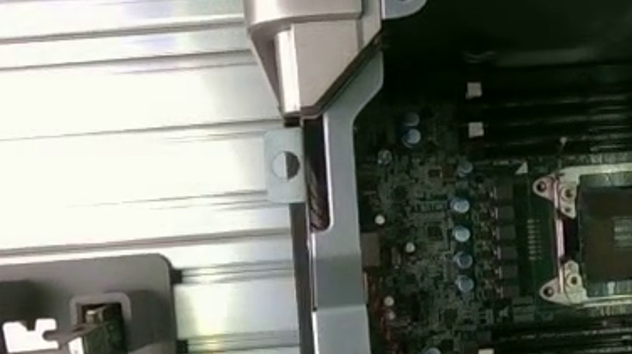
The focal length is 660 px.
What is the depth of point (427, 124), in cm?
35.0
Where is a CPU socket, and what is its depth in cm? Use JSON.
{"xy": [627, 237], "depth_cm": 35.3}
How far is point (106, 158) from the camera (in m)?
0.367
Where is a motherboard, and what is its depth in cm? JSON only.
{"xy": [627, 275], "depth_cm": 35.4}
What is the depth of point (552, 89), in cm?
35.0
